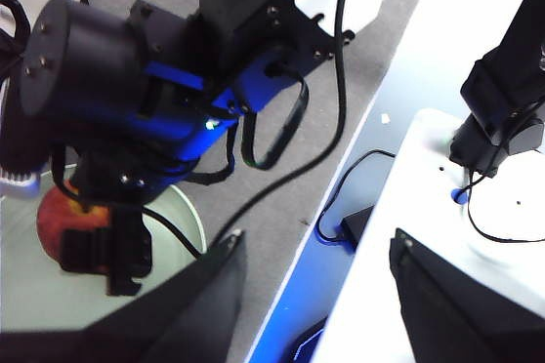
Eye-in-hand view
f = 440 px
If I wanted my jaws lined up with the apple located at (62, 218), how far would I slide sideways?
a. left 18.8 cm b. right 18.8 cm

a. left 18.8 cm

For this image, determine the depth of the plate located at (187, 223).
a. 43.4 cm b. 71.1 cm

a. 43.4 cm

Which way is the plate located at (187, 223), left or right of the gripper jaws?
a. left b. right

a. left

How far should I advance the hand so its fingertips are level with the apple located at (62, 218)?
a. 18.2 cm b. 9.0 cm c. 36.9 cm

a. 18.2 cm

